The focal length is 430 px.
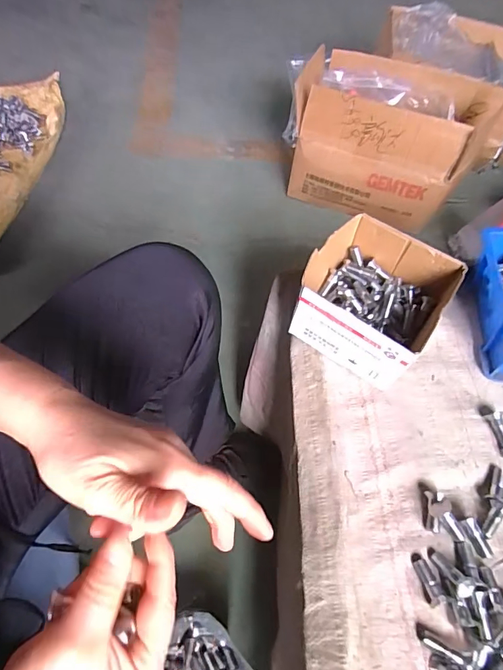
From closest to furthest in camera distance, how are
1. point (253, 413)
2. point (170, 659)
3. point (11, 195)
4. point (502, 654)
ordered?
1. point (502, 654)
2. point (170, 659)
3. point (253, 413)
4. point (11, 195)

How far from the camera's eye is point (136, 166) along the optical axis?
113.4cm

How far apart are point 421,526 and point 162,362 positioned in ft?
0.948

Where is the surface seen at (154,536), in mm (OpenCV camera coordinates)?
(-59, 120, 252)

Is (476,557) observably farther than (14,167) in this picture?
No

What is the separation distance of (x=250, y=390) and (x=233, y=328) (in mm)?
246

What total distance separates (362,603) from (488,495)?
16.2cm

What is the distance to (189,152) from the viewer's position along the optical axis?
49.06 inches

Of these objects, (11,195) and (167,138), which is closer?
(11,195)

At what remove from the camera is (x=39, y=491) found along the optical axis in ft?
1.360

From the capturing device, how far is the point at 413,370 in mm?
500

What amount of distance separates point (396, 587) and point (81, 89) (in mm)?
1573

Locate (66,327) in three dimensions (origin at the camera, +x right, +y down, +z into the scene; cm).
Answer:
(-18.0, -0.8, 40.8)

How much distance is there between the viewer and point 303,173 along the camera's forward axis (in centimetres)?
106.5

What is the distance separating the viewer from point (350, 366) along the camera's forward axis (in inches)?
18.99

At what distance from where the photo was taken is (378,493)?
0.420 m

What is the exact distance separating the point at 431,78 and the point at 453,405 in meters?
0.926

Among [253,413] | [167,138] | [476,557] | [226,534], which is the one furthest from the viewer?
[167,138]

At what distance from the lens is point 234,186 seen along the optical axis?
1.134 m

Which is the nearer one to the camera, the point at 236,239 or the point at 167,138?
the point at 236,239

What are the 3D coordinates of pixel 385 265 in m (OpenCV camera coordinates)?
(0.161, -0.086, 0.536)

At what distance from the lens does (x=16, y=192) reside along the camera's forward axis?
1029 mm

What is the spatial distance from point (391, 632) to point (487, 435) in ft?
0.719
